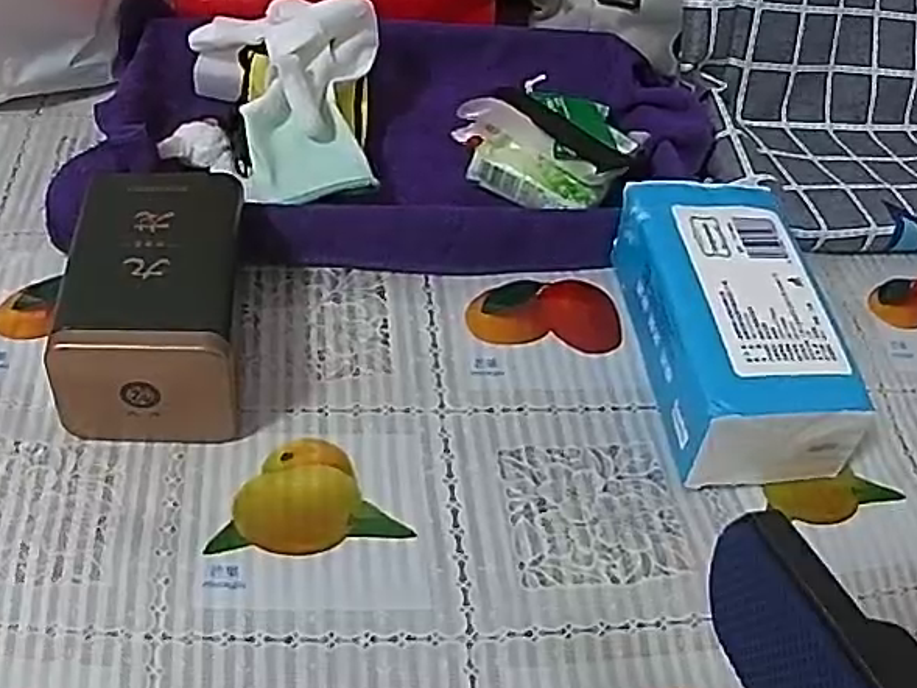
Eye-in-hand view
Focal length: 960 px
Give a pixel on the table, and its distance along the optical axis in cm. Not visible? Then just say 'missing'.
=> (344, 663), 35 cm
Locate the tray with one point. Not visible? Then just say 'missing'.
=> (422, 228)
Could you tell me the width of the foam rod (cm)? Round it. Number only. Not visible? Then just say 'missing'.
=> missing
